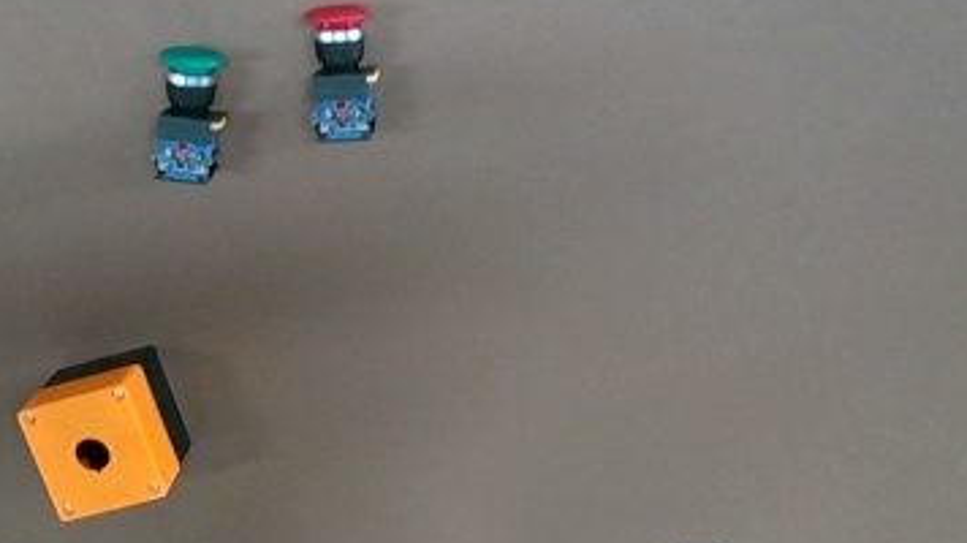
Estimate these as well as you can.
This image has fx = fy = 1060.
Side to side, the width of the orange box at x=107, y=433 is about 9.0 cm.
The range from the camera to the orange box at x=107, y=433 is 63.8 cm.
